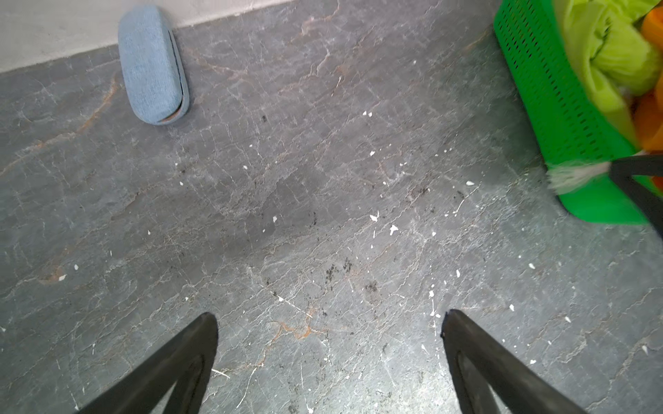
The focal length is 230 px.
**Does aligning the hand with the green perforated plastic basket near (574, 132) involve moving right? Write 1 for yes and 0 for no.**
1

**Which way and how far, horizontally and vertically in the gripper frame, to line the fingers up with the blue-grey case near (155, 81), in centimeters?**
left by 19.6 centimeters, then up by 7.9 centimeters

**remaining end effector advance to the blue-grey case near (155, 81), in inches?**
9.1 inches

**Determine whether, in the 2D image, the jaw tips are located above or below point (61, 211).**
below

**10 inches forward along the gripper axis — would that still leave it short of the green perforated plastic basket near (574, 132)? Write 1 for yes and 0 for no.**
0

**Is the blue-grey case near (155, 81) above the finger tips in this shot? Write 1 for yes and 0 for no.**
1

